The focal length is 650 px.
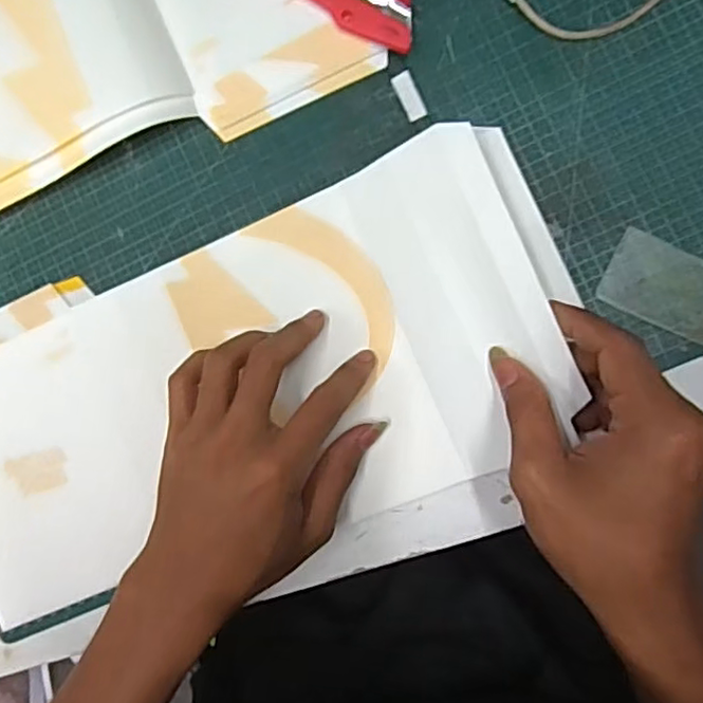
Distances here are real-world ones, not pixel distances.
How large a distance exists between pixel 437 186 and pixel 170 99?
16.0 centimetres

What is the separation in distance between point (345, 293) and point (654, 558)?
0.625 ft

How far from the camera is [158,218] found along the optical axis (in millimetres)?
378

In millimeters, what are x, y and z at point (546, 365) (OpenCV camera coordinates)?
(92, 7, 328)

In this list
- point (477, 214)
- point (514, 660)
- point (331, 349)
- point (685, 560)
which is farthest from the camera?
point (514, 660)

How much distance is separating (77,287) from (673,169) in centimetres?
33.7

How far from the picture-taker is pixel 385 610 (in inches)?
17.84

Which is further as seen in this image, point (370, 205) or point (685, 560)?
point (370, 205)

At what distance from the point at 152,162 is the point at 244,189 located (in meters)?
0.058

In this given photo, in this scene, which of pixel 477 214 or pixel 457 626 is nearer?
pixel 477 214

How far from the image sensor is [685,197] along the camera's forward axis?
1.185 ft

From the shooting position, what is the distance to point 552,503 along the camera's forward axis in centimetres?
28.8

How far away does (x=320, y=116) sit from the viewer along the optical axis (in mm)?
372

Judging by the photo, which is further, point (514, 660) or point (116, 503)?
point (514, 660)

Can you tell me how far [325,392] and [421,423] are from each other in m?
0.062

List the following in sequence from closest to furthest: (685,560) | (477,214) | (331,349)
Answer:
(685,560) < (477,214) < (331,349)

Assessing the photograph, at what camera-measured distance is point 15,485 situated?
374 millimetres

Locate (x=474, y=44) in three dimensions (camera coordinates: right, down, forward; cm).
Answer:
(6.5, -16.8, 36.7)

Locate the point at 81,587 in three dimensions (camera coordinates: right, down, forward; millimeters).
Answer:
(-162, 141, 377)

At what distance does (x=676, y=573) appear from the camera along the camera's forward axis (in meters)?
0.284

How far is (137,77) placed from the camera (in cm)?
35.9

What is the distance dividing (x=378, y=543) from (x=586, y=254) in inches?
7.64

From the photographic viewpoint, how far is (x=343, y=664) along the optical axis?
0.440 m
